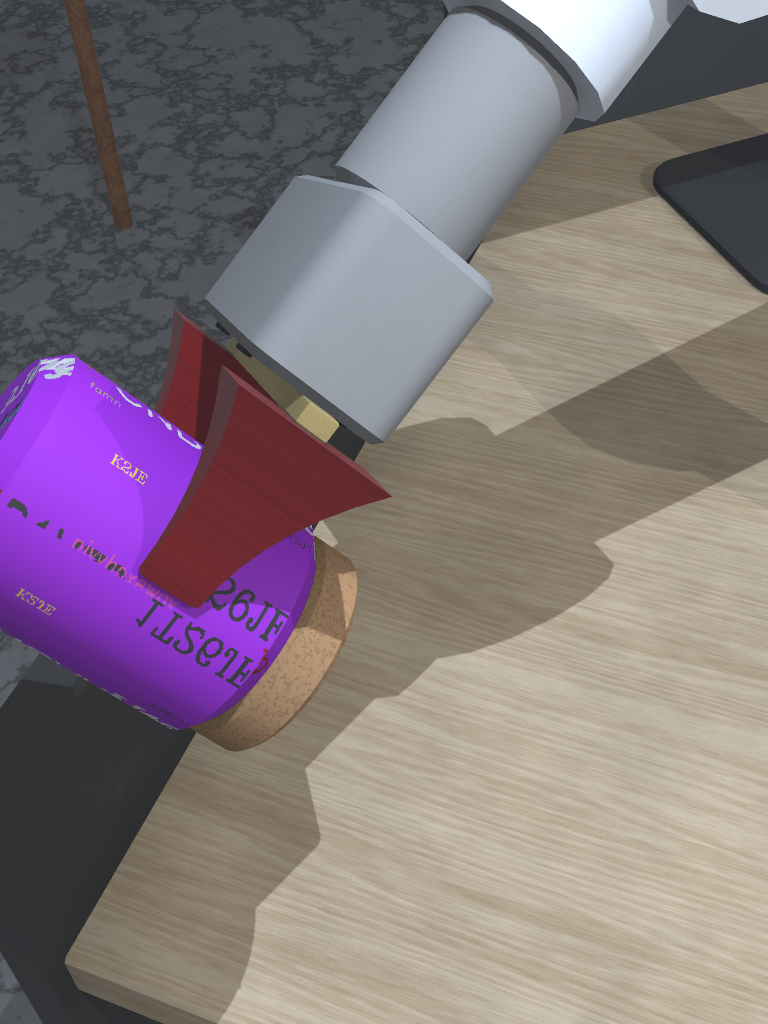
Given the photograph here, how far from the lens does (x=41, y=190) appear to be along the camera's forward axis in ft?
6.80

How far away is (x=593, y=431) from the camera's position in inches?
28.80

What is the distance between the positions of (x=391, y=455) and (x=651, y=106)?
26.4cm

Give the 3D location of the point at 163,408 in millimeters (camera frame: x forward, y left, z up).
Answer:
(368, 64, 30)

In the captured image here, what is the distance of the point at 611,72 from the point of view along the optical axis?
317 mm

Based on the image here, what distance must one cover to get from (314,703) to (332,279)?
0.35 meters

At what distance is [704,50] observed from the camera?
2.454ft

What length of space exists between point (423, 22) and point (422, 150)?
7.479 ft

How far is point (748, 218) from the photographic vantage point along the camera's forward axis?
2.803 feet

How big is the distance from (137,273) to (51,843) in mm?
1513

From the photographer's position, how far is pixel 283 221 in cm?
34.0

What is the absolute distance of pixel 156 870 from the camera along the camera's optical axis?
552mm

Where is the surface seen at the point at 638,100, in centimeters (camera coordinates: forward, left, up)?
(75.4, -15.1, 24.4)

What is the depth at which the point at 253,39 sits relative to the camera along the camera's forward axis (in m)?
2.41

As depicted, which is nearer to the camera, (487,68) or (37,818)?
(487,68)

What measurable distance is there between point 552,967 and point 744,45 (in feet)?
1.78

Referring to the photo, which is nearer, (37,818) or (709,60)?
(37,818)

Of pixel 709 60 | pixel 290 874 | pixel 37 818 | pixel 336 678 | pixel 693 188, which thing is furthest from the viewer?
pixel 693 188

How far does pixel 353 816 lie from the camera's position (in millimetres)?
566

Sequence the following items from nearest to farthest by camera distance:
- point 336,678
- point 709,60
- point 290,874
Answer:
1. point 290,874
2. point 336,678
3. point 709,60

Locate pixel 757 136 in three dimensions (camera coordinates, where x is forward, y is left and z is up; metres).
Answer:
(0.926, -0.272, 0.273)

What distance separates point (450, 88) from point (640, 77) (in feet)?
1.56

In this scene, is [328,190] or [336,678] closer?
[328,190]
